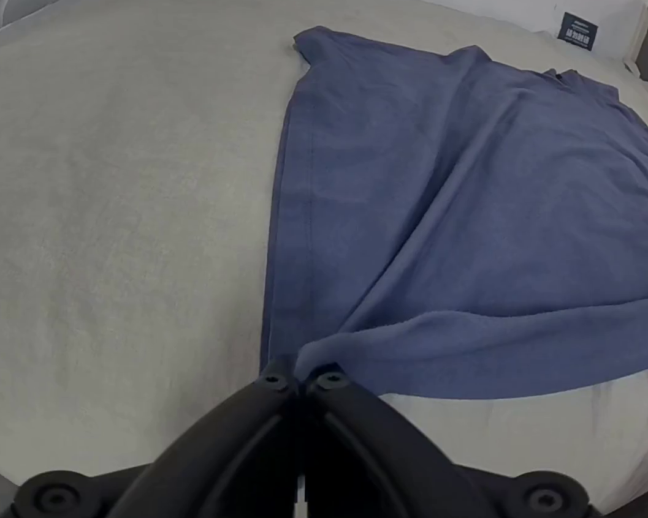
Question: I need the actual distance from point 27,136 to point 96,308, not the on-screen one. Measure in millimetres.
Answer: 207 mm

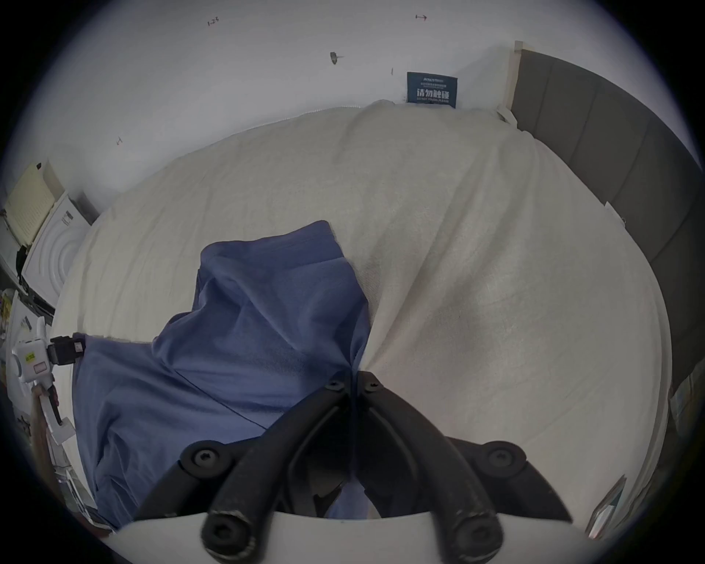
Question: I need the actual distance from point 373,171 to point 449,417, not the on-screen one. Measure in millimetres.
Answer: 273 mm

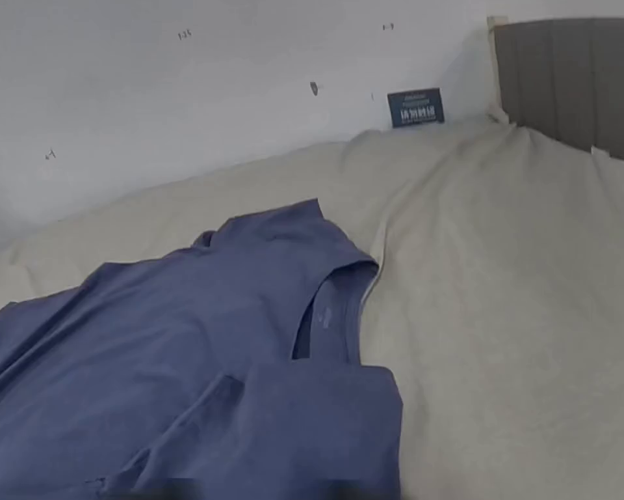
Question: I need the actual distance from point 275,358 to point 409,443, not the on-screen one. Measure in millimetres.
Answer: 142 mm

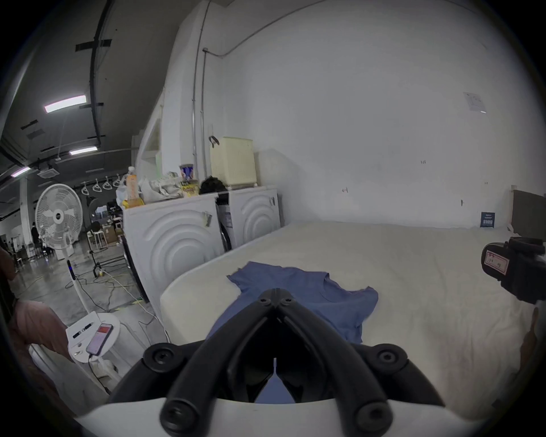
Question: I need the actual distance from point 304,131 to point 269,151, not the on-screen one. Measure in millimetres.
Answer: 429 mm

